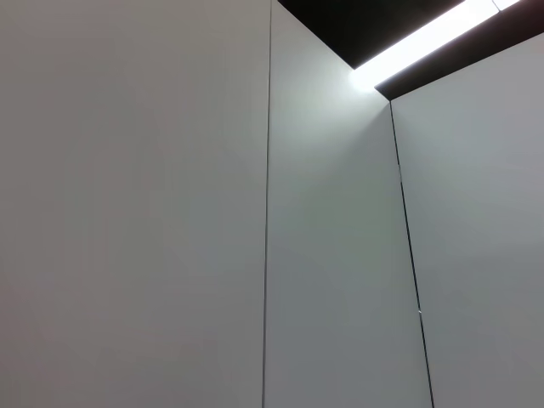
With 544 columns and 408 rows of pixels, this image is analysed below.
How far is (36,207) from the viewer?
1.585 ft

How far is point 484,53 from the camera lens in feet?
9.701

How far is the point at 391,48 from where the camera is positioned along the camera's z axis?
2.848m

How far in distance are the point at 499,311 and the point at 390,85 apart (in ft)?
8.490

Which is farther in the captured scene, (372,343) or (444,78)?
(444,78)

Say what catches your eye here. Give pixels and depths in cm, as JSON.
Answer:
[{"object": "bright light strip", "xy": [425, 38], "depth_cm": 273.7}]

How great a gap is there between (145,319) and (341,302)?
1.248 feet

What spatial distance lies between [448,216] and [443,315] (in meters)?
0.204

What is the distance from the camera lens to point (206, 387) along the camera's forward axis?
56.2 cm

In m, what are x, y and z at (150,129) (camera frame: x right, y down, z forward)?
(-0.137, -0.091, 0.613)

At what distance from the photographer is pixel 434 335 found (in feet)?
3.273

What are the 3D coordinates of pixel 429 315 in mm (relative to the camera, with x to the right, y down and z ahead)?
(320, 215, 1020)

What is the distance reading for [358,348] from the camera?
2.683 ft

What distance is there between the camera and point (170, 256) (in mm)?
579

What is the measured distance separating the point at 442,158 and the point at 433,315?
1.113 feet

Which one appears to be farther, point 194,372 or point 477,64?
point 477,64

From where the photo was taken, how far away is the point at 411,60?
114.05 inches

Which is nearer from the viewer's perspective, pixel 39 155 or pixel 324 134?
pixel 39 155
